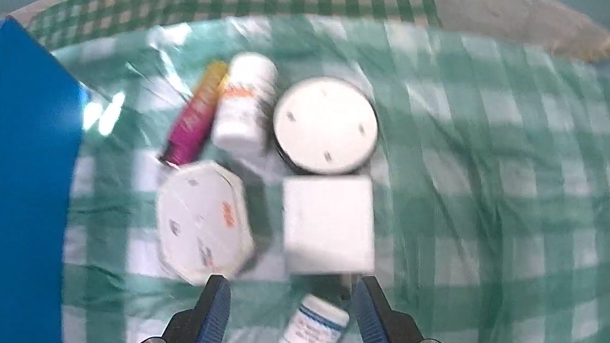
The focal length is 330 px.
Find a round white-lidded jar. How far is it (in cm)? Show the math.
Location: (325, 125)
Endpoints: (272, 125), (378, 125)
Size in pixels = 378 − 272 = 106 px
True size ≈ 5.9 cm
Depth = focal length × true size / size in pixels = 330 × 5.9 / 106 = 18.4 cm
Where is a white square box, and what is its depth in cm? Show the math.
Location: (327, 225)
Endpoints: (327, 176), (329, 273)
Size in pixels = √((329 − 327)² + (273 − 176)²) = 97 px
True size ≈ 5.0 cm
Depth = focal length × true size / size in pixels = 330 × 5.0 / 97 = 17.0 cm
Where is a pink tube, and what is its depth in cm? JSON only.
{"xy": [194, 115], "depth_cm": 19.4}
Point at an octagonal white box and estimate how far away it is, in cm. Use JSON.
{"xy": [206, 225], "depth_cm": 17.1}
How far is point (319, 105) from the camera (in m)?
0.175
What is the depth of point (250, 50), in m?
0.212
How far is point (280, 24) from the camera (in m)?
0.217
